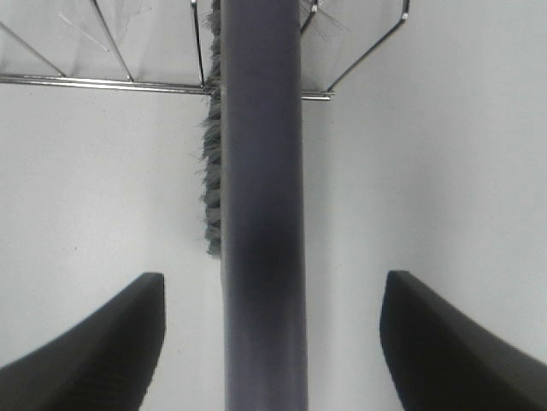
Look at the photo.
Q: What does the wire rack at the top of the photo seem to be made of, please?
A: It seems to be made of shiny metal wire.
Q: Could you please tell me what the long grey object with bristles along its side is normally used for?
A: Brushing or cleaning
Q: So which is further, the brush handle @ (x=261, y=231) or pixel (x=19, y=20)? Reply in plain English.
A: Pixel (x=19, y=20) lies farther out.
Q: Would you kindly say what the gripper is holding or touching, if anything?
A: Nothing that can be seen
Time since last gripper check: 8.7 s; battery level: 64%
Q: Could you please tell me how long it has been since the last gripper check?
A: 8.7 s
